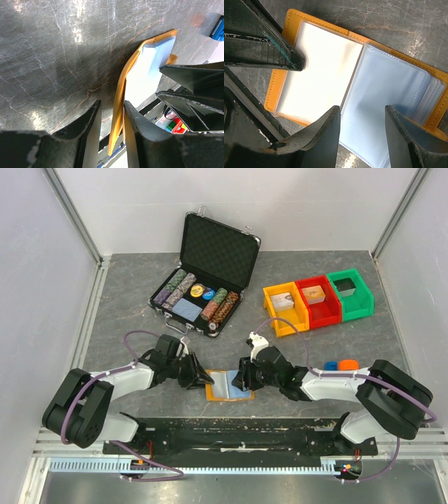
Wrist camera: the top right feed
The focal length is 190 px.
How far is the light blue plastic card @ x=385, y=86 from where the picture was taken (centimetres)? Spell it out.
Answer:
fifteen centimetres
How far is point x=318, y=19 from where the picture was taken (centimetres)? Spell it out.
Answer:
eighteen centimetres
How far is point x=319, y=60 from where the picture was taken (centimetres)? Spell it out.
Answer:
eighteen centimetres
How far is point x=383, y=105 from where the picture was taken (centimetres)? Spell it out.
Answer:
fifteen centimetres
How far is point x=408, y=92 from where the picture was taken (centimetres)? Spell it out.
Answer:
fourteen centimetres
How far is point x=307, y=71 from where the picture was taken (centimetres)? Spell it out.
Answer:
nineteen centimetres
